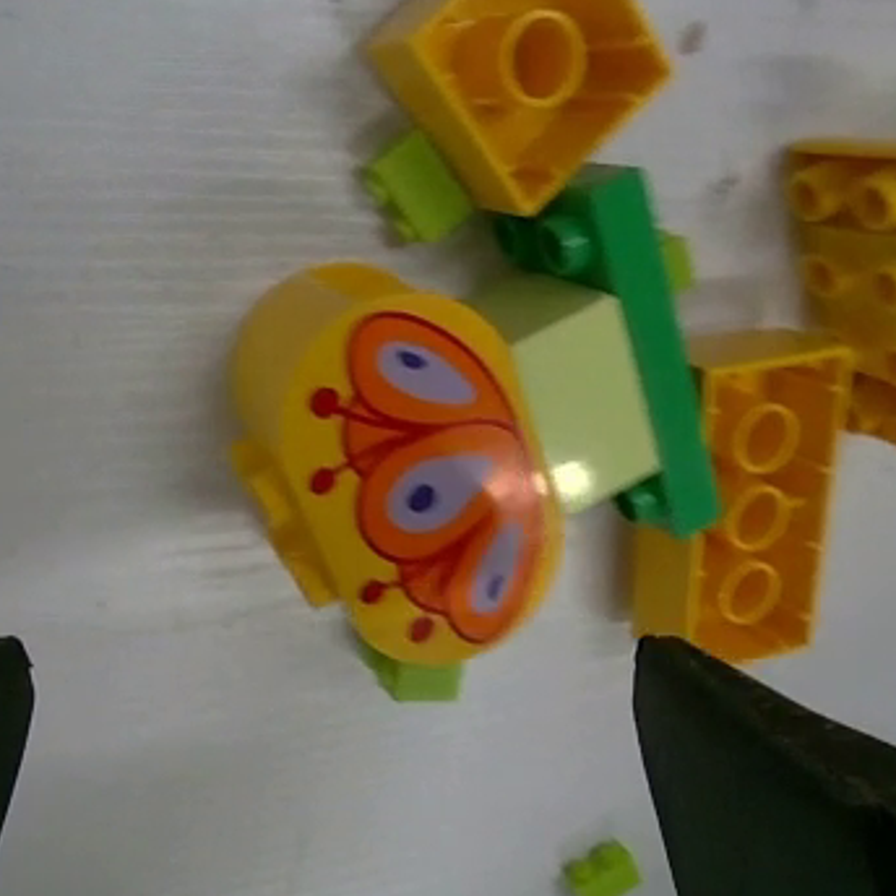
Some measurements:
Q1. Look at the pale green block at (561,326): is the lime green brick at (423,201) to its left or its right in the photo?
1: left 2: right
A1. 1: left

Q2. Moving forward 10 cm, would the gripper's fingertips go farther than the lime green brick at (423,201)?
1: Yes 2: No
A2. 1: Yes

